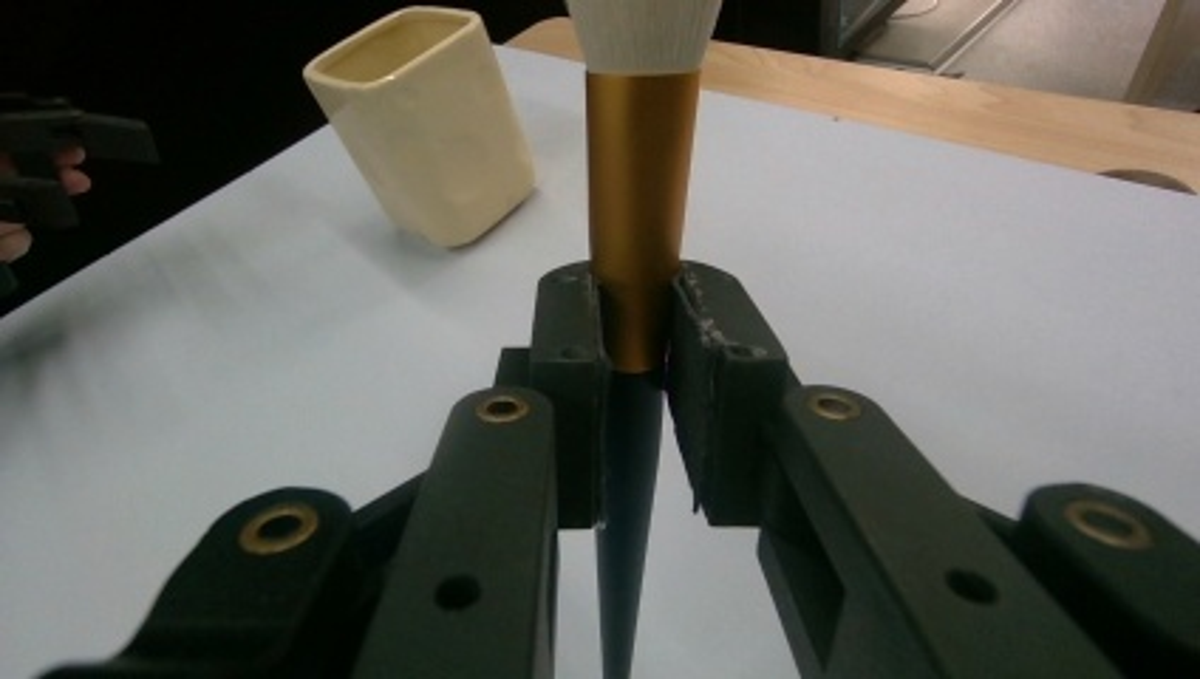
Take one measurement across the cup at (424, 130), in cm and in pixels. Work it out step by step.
Actual size ~ 9.4 cm
Endpoints: (361, 169), (501, 84)
Size in pixels = sqrt((501 - 361)**2 + (169 - 84)**2) = 164 px
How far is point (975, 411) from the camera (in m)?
0.227
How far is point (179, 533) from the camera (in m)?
0.280
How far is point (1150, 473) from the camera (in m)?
0.198
